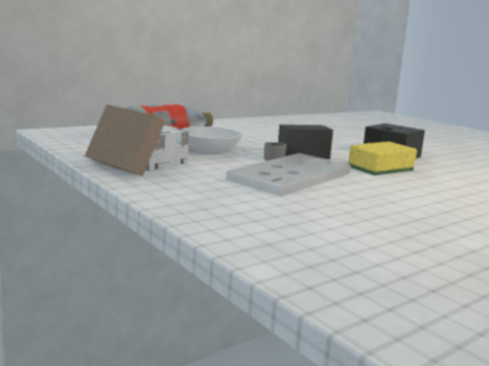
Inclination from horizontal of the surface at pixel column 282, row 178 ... 0 degrees
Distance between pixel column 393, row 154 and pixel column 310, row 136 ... 5.5 inches
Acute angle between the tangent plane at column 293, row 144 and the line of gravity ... 0 degrees
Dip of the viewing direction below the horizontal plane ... 16 degrees
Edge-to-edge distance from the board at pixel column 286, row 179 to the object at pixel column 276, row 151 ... 0.6 inches
